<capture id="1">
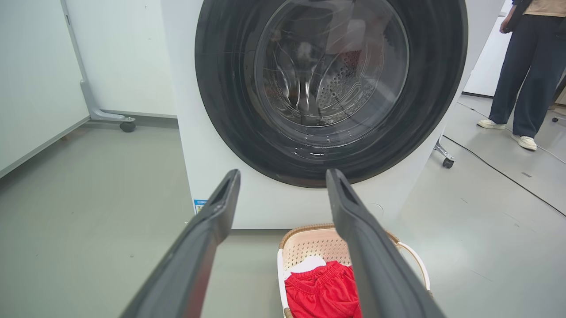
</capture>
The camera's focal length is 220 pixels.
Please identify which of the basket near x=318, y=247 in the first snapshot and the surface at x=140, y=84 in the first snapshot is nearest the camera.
the basket near x=318, y=247 in the first snapshot
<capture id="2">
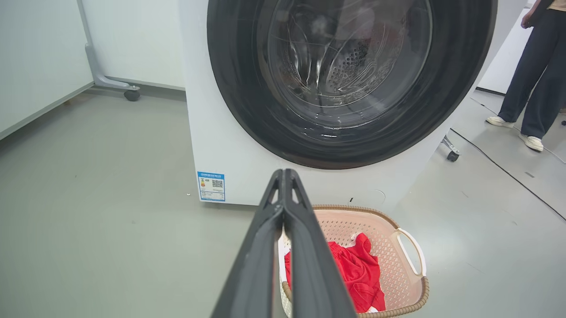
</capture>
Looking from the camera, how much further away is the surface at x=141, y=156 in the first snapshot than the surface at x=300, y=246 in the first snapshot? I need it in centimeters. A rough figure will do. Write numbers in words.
thirty-eight centimetres
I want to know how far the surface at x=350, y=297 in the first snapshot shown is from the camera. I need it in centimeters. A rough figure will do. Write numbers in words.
forty-seven centimetres
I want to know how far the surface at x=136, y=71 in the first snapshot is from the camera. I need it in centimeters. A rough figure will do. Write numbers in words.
one hundred one centimetres
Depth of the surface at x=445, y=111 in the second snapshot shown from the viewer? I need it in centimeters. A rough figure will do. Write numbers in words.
forty-four centimetres
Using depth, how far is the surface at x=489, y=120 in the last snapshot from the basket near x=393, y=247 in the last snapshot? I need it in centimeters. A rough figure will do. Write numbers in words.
two hundred two centimetres
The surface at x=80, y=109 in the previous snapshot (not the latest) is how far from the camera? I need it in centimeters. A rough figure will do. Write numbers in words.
one hundred centimetres
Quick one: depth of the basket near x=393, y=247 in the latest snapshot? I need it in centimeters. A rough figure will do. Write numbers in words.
fifty-one centimetres
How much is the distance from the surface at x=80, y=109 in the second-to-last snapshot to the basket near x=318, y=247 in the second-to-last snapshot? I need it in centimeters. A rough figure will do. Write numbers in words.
one hundred twenty-eight centimetres
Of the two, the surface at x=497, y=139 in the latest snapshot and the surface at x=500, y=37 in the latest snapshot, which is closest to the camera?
the surface at x=500, y=37 in the latest snapshot
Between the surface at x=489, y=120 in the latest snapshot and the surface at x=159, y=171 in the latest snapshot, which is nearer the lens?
the surface at x=159, y=171 in the latest snapshot
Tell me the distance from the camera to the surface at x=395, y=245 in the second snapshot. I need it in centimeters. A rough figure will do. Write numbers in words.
fifty-one centimetres
